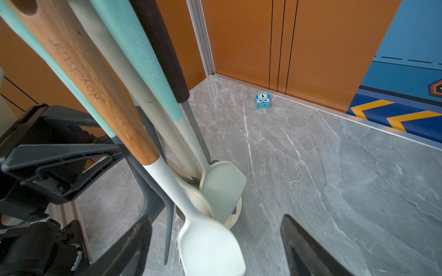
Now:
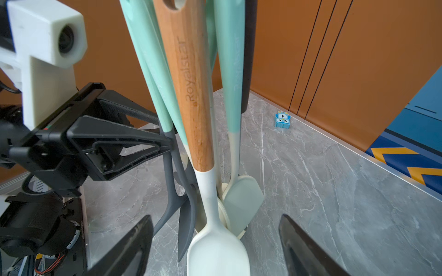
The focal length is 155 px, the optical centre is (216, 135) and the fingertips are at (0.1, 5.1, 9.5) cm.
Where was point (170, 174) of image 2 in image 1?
[140, 178]
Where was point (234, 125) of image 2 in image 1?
[173, 113]
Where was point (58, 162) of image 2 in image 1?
[7, 191]
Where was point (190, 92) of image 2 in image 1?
[91, 90]
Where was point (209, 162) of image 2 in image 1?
[150, 154]
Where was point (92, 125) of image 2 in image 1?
[29, 153]
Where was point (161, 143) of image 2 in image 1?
[112, 152]
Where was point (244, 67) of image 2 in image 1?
[158, 55]
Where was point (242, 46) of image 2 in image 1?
[144, 35]
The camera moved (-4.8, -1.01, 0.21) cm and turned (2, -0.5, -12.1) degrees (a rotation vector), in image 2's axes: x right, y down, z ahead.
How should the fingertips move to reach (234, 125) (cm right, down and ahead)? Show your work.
Same point in image 1: (173, 113)
Lens distortion: small
Corrected for the turn = (173, 113) rotated by (-2, 0.5, 12.1) degrees = (180, 110)
Parallax in x = 180 − 234 = -54 px
Pixels from centre = 180 − 216 = -36 px
Depth = (focal length × move right − pixels from centre × move ahead) ÷ parallax = (155 × (-4.8) − (-36) × 0.21) ÷ (-54) = (-744 − (-7.56)) ÷ (-54) = -736.44 ÷ (-54) = 13.6 cm
Right of the camera = (x − centre x) × depth ÷ focal length = (234 − 216) × 13.6 ÷ 155 = 1.6 cm
Down from the camera = (y − centre y) × depth ÷ focal length = (125 − 135) × 13.6 ÷ 155 = -0.9 cm
Offset = (right, down, depth) − fingertips = (1.6, -0.9, 13.6) − (0.1, 5.1, 9.5) = (1.5, -6.0, 4.1) cm
Between the fingers? no
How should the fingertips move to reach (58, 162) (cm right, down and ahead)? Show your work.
Same point in image 1: (7, 191)
Lens distortion: small
Corrected for the turn = (7, 191) rotated by (-2, 0.5, 12.1) degrees = (1, 151)
Parallax in x = 1 − 58 = -57 px
Pixels from centre = 1 − 216 = -215 px
Depth = (focal length × move right − pixels from centre × move ahead) ÷ parallax = (155 × (-4.8) − (-215) × 0.21) ÷ (-57) = (-744 − (-45.15)) ÷ (-57) = -698.85 ÷ (-57) = 12.3 cm
Right of the camera ≈ -12.6 cm
Down from the camera ≈ 2.0 cm
Offset = (right, down, depth) − fingertips = (-12.6, 2.0, 12.3) − (0.1, 5.1, 9.5) = (-12.7, -3.1, 2.8) cm
Between the fingers? no
